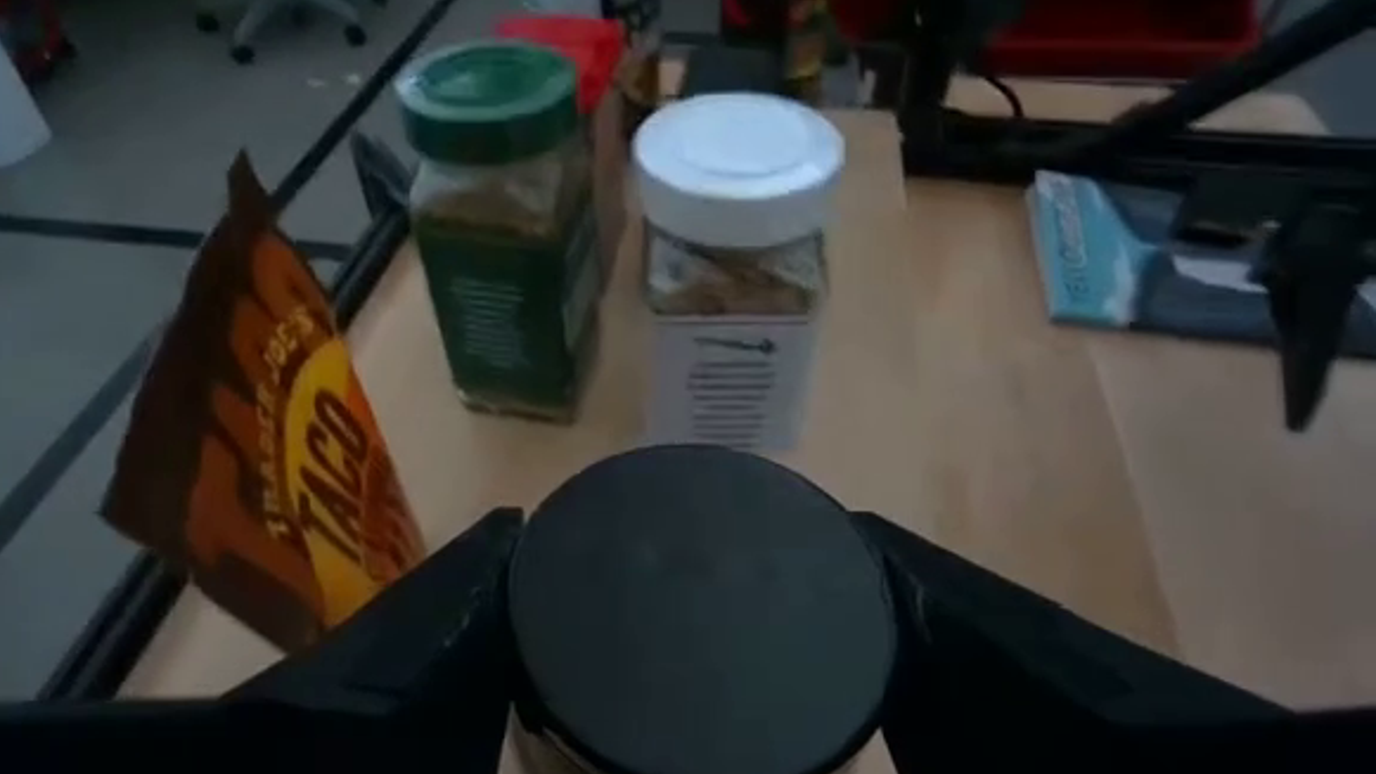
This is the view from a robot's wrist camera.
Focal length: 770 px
Input: To swap the green-lidded jar @ [505, 221] and the white-lidded jar @ [737, 150], which way should someone at the camera slide the white-lidded jar @ [737, 150], left or right?
Output: Left
Input: If a photographer sorted just the white-lidded jar @ [737, 150] and the black lid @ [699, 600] into near and far layers, would the white-lidded jar @ [737, 150] go in the background or the foreground?
Output: The background
Input: So that the arms' paths don't cross, which object should the left-hand arm in the image handle, the black lid or the orange packet @ [252, 491]?
Output: The orange packet
Input: Horizontally in the camera view, the space between the green-lidded jar @ [505, 221] and the white-lidded jar @ [737, 150] lies on which side of the white-lidded jar @ [737, 150], left or right?
Output: Left
Input: If the orange packet @ [252, 491] and the black lid were swept leftward together in the camera's view, which of the orange packet @ [252, 491] or the black lid would be at the back, liable to be bumped from behind?
Output: The black lid
